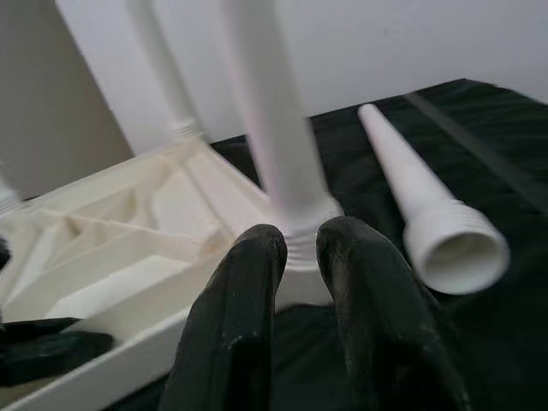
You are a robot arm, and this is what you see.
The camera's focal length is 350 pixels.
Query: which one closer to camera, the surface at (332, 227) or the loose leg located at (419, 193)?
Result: The surface at (332, 227).
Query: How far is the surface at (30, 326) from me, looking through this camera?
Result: 0.229 m from the camera.
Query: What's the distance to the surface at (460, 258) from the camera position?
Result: 0.190 m from the camera.
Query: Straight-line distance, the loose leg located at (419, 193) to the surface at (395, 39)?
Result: approx 0.392 m
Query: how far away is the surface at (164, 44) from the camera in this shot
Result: Around 0.563 m.
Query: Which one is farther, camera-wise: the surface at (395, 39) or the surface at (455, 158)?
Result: That would be the surface at (395, 39).
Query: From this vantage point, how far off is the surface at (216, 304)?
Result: About 0.065 m from the camera.
